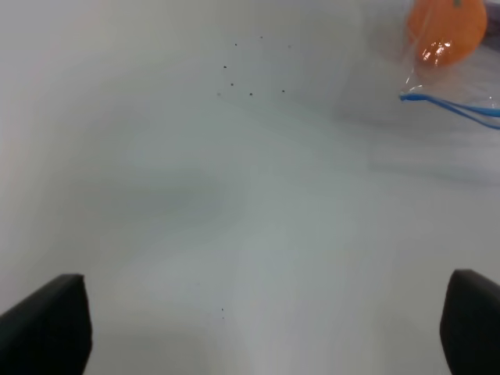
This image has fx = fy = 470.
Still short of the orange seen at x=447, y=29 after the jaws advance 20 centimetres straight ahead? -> yes
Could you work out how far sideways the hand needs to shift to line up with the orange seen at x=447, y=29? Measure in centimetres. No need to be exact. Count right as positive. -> 19
